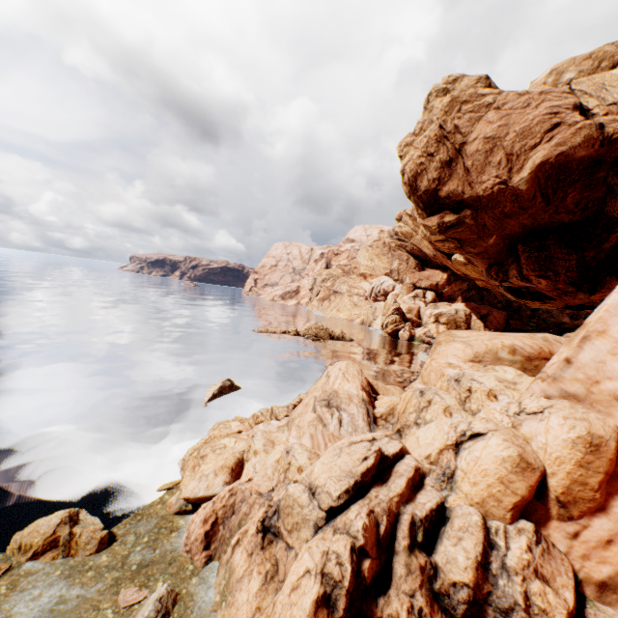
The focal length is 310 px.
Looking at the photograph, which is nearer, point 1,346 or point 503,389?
point 503,389

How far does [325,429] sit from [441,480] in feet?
11.5

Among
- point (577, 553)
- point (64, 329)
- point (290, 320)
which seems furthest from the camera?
point (290, 320)

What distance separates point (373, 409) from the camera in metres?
10.6

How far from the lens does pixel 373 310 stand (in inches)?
3049

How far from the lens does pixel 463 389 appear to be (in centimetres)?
923

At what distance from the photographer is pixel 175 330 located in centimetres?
4244

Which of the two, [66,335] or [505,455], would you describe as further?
[66,335]

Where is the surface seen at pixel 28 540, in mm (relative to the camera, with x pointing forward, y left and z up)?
(9031, 8199, -6759)

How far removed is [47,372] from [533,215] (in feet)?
151

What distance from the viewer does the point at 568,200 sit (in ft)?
98.0

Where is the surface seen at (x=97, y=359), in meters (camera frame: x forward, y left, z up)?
(26.45, 18.15, -4.34)

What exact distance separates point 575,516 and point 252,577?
720 cm

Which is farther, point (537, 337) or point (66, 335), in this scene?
point (66, 335)

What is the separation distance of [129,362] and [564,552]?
2928 centimetres

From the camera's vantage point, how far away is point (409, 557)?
613 cm

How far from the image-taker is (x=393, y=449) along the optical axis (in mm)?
7980

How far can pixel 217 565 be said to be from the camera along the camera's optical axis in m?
8.23

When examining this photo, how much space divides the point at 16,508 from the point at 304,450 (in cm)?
1039

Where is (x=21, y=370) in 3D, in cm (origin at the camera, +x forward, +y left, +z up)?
(2198, 2044, -436)

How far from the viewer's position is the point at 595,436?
643cm

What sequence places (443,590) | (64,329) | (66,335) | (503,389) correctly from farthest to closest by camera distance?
(64,329), (66,335), (503,389), (443,590)

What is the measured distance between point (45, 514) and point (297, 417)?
9.18 meters
